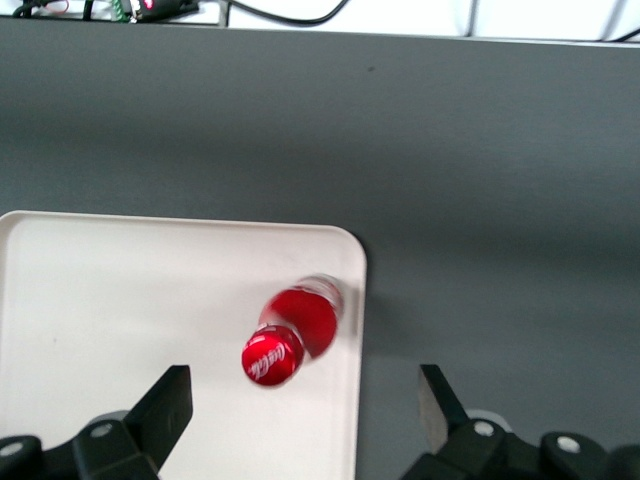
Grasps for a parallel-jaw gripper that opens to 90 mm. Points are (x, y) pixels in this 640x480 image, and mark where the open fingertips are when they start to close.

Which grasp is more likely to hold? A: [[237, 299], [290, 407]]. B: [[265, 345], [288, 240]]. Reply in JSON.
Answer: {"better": "A", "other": "finger_hits_object"}

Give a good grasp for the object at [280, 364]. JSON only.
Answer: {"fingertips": [[252, 308], [325, 357]]}

